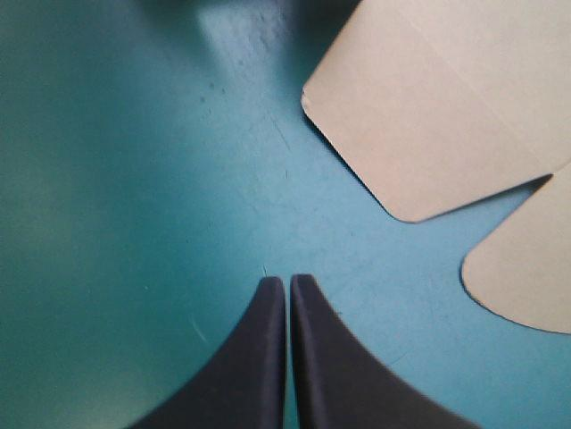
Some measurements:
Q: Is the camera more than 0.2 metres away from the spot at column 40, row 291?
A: yes
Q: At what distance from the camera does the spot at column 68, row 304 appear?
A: Maybe 28.1 centimetres.
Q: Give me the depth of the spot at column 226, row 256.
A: That's 28.7 centimetres.
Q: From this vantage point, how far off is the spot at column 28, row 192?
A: Somewhere near 30.5 centimetres.
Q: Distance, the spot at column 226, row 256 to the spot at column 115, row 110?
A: About 13.7 centimetres, straight-line.
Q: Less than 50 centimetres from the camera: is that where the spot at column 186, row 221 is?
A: yes
